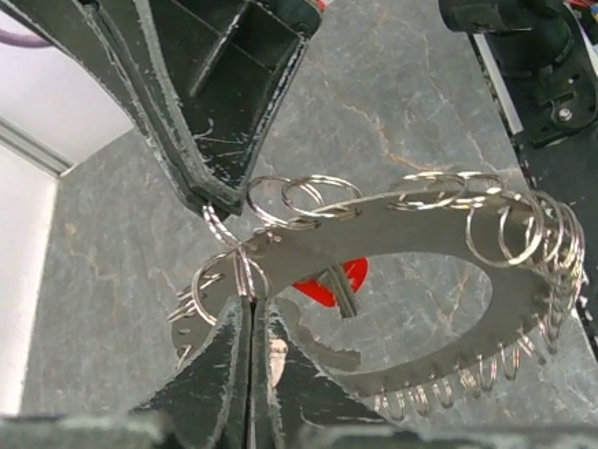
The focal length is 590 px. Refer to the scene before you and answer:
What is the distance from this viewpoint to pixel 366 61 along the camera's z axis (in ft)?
2.353

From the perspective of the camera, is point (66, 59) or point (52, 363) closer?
point (52, 363)

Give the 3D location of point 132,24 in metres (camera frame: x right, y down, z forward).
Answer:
(-0.048, -0.057, 0.168)

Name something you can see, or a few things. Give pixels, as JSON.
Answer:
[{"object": "red tag", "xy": [325, 297]}]

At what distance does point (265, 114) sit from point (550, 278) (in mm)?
96

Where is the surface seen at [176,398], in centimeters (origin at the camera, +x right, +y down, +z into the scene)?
(-1.8, 2.6, 8.6)

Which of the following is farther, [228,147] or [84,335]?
[84,335]

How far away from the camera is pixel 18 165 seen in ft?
3.267

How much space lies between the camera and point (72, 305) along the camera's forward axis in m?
0.830

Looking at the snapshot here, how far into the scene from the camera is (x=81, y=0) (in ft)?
0.598

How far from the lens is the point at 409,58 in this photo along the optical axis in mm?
679

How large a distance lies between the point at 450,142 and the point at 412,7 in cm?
21.5

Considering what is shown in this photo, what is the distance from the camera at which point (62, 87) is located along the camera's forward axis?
3.053 feet

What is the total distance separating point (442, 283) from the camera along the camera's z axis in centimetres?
52.9

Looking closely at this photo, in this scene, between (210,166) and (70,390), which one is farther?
(70,390)

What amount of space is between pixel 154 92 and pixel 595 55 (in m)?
0.506

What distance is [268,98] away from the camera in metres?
0.187
